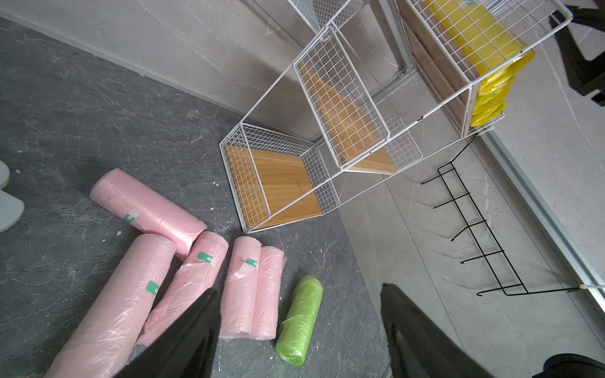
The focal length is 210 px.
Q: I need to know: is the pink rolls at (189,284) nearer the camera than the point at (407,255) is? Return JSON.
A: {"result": true}
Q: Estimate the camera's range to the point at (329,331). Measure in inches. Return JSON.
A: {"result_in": 18.5}
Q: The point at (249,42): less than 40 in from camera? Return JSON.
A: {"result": true}
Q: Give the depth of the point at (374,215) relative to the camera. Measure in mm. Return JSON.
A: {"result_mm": 749}
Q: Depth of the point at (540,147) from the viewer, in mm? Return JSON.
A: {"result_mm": 506}
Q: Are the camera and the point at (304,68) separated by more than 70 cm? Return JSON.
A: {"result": false}
